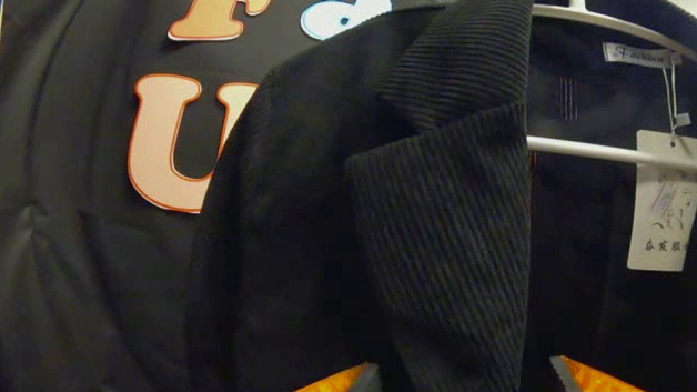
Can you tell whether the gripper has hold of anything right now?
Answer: Its two orange-tipped fingers are apart at the bottom edge, in front of the dark jacket, and they don't appear to be gripping anything.
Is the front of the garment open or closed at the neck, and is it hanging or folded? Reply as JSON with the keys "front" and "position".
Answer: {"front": "open", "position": "hanging"}
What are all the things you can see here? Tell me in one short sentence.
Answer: I can see a black jacket with a ribbed collar on a white hanger, a white tag on a string, a dark cloth backdrop with cut-out letters, and two orange gripper tips.
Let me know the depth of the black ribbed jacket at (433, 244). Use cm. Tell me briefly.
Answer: Roughly 13.3 cm from the viewpoint.
